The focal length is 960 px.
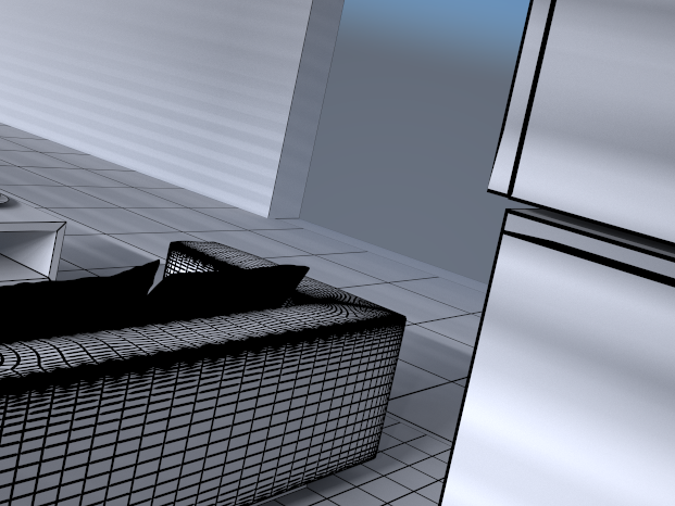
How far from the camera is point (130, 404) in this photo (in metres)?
2.19

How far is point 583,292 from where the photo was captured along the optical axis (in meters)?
0.84

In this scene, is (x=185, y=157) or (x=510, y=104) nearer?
(x=510, y=104)

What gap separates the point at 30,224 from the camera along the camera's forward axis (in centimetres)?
392

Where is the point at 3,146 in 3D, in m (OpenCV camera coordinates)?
(-2.73, -0.89, 7.96)

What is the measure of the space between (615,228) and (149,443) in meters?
1.66

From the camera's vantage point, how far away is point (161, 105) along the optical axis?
7.89m

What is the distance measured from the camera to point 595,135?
83cm

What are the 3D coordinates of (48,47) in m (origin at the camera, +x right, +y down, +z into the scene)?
(-2.65, -1.89, 8.77)

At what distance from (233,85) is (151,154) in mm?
1047

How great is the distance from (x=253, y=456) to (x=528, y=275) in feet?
6.06

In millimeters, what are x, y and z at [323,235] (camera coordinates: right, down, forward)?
(-101, -136, 7045)

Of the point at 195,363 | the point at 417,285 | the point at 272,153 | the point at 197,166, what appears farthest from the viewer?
the point at 197,166

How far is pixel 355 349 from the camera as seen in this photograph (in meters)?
2.84

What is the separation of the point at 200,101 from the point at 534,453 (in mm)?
6991

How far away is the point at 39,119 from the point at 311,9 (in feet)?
10.7

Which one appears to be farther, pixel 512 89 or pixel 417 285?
pixel 417 285

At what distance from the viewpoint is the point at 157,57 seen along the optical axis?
25.9 ft

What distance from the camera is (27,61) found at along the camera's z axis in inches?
353

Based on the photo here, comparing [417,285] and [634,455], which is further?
[417,285]

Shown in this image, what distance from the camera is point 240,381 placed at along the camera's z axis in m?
2.47

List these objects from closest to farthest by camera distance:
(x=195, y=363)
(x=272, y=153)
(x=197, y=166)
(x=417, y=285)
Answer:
(x=195, y=363)
(x=417, y=285)
(x=272, y=153)
(x=197, y=166)

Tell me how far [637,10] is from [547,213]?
21 centimetres
